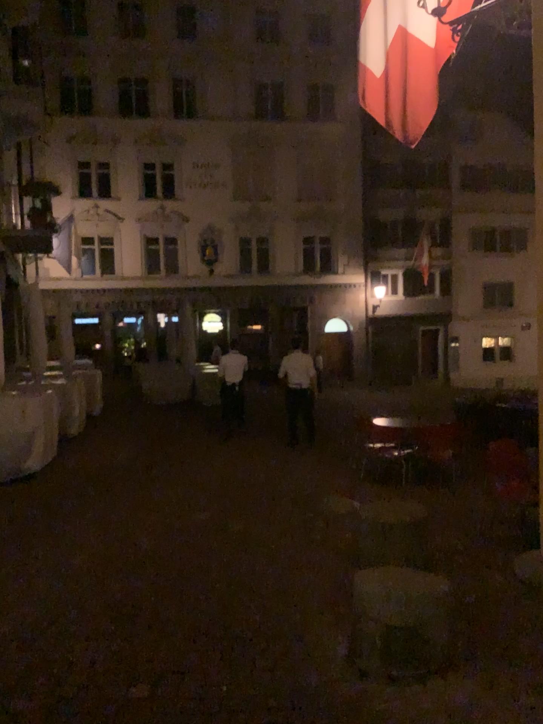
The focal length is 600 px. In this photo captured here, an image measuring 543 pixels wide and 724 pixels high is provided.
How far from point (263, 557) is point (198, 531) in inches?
26.8

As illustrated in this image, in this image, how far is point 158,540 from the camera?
4.64m

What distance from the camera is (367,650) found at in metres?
2.90

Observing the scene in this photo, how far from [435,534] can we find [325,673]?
1.88m

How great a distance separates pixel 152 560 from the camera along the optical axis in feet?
14.1

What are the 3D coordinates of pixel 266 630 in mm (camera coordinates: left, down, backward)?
(25, 1544, -3371)

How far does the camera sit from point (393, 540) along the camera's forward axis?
4203 millimetres

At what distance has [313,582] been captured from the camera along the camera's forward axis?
401 centimetres

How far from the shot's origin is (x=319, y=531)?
4.84 m

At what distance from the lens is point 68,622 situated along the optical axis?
3.40m

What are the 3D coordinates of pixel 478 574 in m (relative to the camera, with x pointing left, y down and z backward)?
(-1.39, 1.47, -4.05)

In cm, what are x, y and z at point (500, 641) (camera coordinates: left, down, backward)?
(-120, 150, -315)

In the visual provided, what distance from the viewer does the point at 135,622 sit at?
3.43 metres

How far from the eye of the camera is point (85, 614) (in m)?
3.51
